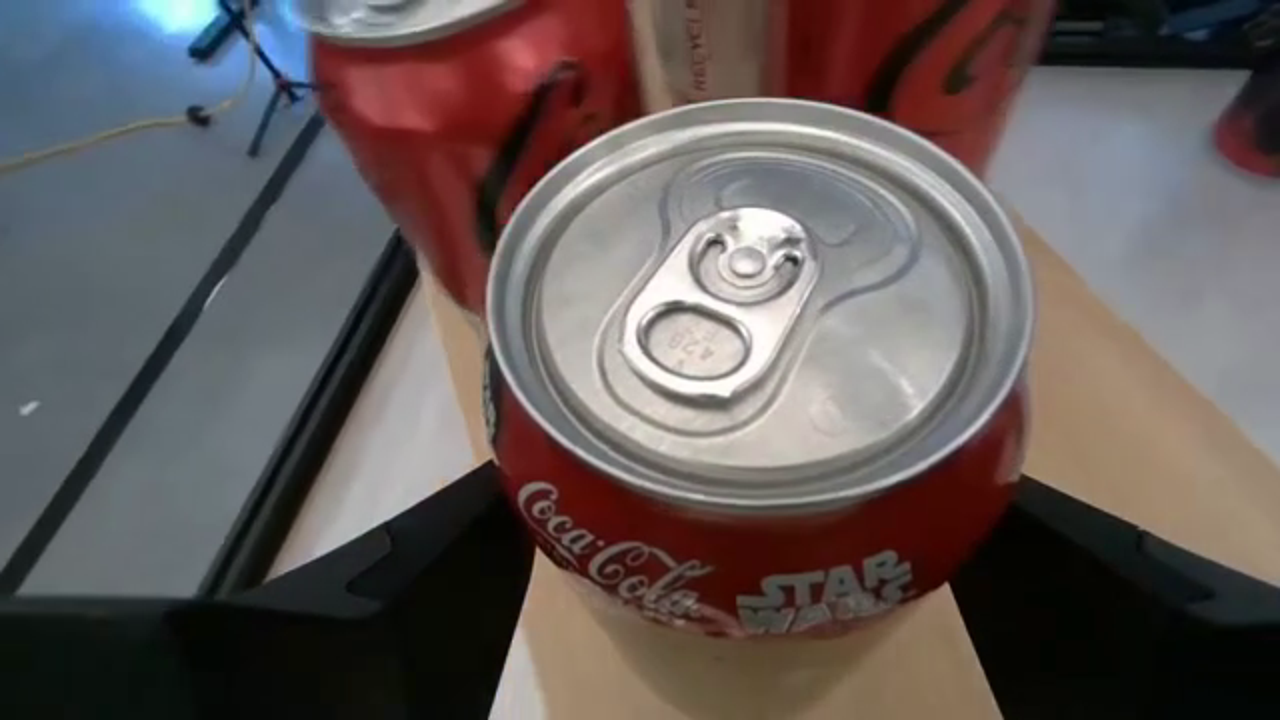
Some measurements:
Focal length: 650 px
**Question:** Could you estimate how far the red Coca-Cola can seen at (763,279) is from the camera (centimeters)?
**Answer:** The red Coca-Cola can seen at (763,279) sits about 6.4 cm away.

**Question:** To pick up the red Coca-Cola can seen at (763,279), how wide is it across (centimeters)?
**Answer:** That'd be about 4.9 cm.

